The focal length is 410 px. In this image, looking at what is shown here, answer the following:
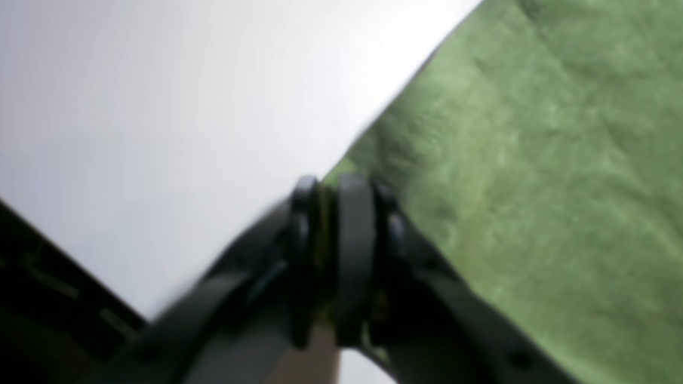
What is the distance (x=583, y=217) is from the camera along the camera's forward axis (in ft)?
0.456

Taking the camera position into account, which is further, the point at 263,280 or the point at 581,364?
the point at 581,364

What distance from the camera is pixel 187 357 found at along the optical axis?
0.059 meters

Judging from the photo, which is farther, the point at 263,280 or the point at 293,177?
the point at 293,177

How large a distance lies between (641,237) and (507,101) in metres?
0.067

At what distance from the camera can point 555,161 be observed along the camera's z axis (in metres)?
0.140

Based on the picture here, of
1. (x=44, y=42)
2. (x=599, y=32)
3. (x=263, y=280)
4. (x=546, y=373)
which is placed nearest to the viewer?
(x=546, y=373)

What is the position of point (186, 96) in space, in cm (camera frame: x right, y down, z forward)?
(-4.3, -2.6, 11.5)

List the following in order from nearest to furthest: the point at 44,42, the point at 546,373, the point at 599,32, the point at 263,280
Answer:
1. the point at 546,373
2. the point at 263,280
3. the point at 44,42
4. the point at 599,32

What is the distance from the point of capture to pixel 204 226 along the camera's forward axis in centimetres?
11.3

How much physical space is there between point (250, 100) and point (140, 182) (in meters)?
0.038

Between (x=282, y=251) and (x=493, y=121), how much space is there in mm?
86

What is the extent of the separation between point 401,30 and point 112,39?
83 mm

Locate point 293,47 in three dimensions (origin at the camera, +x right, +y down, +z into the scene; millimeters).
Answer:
(-14, -42, 123)

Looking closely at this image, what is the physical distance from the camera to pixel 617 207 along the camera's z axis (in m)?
0.142

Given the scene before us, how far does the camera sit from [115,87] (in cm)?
11.2

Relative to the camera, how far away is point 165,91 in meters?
0.114

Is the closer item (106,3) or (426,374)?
(426,374)

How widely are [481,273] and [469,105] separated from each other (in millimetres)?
53

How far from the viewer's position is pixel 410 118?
0.129m

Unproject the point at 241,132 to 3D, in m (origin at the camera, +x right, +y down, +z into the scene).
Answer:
(-0.029, -0.017, 0.118)

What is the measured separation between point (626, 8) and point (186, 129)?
6.13 inches

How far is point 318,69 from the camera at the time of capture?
0.124 meters
